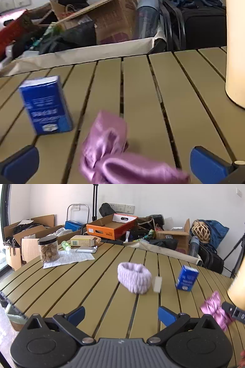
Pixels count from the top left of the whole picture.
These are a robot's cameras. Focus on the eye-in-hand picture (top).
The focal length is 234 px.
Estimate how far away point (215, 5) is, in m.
0.78
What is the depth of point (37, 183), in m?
0.23
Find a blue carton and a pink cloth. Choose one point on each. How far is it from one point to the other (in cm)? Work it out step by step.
Blue carton: pixel (46, 106), depth: about 29.2 cm
Pink cloth: pixel (130, 175), depth: about 16.8 cm
Gap across the image: about 11.0 cm
Depth gap = 29.2 - 16.8 = 12.4 cm
Distance = sqrt(gap across the image^2 + depth gap^2) = sqrt(11.0^2 + 12.4^2) = 16.6 cm
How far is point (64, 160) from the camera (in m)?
0.26
